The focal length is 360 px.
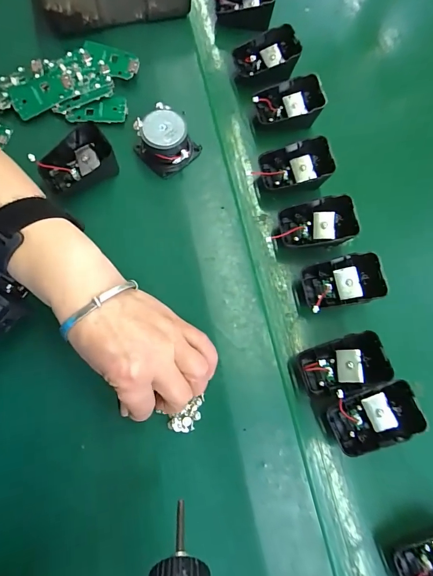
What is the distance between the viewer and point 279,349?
0.325m

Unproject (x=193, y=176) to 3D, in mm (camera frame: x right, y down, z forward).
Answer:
(-24, -113, 360)

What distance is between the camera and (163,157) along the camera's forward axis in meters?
0.346

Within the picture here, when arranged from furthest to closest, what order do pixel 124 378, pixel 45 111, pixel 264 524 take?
pixel 45 111, pixel 264 524, pixel 124 378

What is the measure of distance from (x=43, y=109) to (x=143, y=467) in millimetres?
356

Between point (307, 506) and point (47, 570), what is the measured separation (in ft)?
0.660

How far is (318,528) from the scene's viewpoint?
0.281m

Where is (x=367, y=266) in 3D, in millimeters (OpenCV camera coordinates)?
(134, -19, 317)

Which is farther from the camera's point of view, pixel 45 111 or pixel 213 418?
pixel 45 111

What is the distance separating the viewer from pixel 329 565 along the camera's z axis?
0.274m

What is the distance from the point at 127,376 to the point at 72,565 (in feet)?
0.523

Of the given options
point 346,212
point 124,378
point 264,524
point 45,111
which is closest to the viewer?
point 124,378

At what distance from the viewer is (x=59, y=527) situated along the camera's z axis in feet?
0.908

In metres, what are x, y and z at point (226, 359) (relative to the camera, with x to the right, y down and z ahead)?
(0.009, 0.062, 0.312)

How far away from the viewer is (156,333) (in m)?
0.251

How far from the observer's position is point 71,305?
0.796ft

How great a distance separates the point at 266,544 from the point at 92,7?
532 mm

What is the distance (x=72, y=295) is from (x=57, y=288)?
0.45 inches

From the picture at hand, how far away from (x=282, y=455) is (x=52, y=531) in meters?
0.189

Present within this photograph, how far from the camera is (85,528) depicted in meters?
0.277

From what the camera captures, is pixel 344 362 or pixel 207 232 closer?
pixel 344 362

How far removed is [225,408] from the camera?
0.299 metres

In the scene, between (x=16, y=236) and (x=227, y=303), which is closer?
(x=16, y=236)
